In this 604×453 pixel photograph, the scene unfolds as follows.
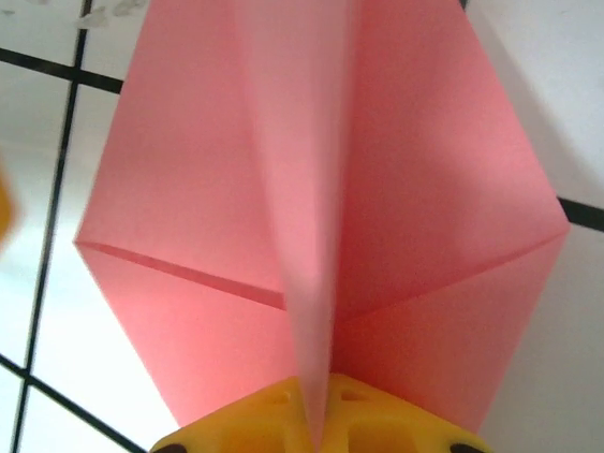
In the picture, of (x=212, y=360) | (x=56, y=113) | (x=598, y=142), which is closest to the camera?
(x=598, y=142)

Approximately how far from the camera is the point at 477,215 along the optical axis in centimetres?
8.2

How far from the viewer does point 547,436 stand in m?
0.080

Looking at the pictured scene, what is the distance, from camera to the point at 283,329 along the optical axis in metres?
0.099

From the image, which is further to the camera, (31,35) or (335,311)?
(31,35)

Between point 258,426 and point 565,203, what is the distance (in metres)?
0.068

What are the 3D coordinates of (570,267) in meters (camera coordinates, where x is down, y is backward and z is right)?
(0.008, -0.078, 0.050)

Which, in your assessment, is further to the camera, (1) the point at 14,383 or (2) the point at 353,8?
(1) the point at 14,383

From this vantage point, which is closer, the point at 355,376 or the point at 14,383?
the point at 355,376

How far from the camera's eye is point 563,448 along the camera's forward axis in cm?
7.9

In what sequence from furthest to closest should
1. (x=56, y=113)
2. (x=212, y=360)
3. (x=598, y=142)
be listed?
(x=56, y=113)
(x=212, y=360)
(x=598, y=142)

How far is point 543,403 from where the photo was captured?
0.080 metres

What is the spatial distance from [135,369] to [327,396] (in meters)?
0.070

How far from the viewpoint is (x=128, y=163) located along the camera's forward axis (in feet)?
0.372

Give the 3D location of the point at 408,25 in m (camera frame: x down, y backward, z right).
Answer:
(-0.040, -0.084, 0.021)

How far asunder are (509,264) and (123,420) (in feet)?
0.378

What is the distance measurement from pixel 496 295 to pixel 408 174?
0.029 meters

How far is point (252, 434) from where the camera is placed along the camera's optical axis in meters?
0.069

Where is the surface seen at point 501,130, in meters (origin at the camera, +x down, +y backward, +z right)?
(-0.018, -0.080, 0.038)

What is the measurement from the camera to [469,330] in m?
0.083

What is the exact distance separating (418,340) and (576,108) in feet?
0.173

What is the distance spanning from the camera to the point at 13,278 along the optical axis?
14.2cm

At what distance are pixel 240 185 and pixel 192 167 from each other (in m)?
0.014
